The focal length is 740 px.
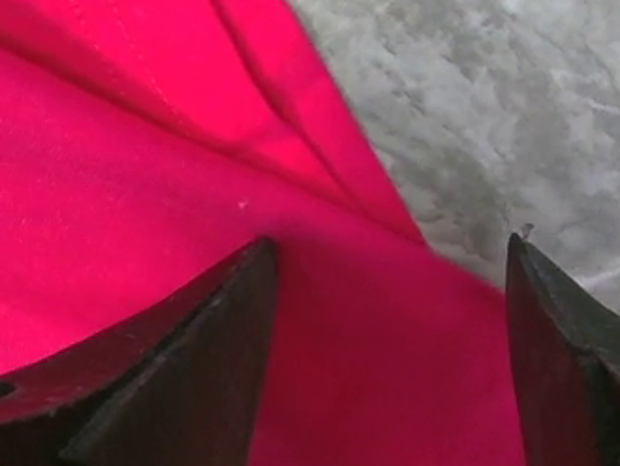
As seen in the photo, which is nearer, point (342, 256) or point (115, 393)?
point (115, 393)

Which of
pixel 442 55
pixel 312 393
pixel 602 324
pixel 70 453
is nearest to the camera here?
pixel 70 453

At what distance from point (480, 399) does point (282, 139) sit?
0.075m

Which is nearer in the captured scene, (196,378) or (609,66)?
(196,378)

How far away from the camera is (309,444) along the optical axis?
0.567 ft

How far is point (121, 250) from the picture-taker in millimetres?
154

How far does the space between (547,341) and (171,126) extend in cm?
8.4

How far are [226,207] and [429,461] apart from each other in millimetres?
77

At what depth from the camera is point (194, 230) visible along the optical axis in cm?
15.3

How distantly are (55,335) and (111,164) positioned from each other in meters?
0.038

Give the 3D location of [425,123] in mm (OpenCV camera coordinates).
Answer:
(23, -22, 146)

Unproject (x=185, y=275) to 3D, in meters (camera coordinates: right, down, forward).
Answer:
(-0.025, 0.008, 0.157)

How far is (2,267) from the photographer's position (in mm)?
153

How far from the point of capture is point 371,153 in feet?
0.488

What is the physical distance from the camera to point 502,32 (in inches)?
5.46

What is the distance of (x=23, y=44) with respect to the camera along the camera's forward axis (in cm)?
14.0

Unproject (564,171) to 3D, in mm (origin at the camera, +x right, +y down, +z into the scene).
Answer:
(54, -13, 150)

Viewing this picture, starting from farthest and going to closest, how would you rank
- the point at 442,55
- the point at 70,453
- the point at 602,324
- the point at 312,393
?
1. the point at 312,393
2. the point at 442,55
3. the point at 602,324
4. the point at 70,453

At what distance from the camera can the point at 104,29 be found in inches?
5.45

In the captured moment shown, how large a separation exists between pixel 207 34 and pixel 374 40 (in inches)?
1.23

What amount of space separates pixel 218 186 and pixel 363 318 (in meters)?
0.042

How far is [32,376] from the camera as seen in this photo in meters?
0.088

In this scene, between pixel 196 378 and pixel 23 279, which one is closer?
pixel 196 378
